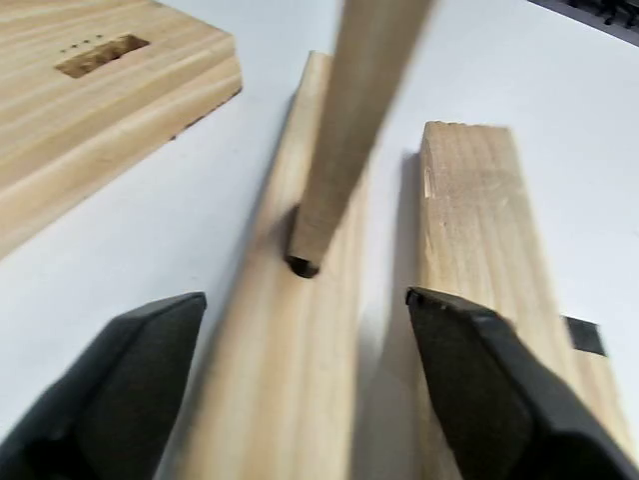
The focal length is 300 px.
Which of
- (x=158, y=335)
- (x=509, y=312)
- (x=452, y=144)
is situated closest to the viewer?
(x=158, y=335)

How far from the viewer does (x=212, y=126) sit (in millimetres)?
180

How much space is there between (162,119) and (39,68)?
56 mm

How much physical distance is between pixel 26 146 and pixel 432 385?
0.17 metres

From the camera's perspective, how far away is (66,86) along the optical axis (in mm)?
137

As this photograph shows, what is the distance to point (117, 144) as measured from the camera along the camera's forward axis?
0.483 feet

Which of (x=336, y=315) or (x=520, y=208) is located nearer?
(x=336, y=315)

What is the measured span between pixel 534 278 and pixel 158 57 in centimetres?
20.9

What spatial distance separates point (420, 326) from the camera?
0.285 ft

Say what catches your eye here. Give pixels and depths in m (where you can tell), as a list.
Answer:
- crossbar (359, 110)
- leg (289, 330): 0.088 m

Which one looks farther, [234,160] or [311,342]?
[234,160]

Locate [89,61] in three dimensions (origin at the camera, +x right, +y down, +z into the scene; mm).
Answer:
(-118, -105, 156)

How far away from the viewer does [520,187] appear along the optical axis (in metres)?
0.14

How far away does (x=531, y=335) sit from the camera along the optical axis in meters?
0.10

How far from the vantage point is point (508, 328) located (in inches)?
2.58

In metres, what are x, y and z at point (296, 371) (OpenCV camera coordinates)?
(-0.005, 0.030, 0.084)

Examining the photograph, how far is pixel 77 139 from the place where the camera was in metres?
0.13

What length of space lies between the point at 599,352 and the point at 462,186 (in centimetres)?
8.2
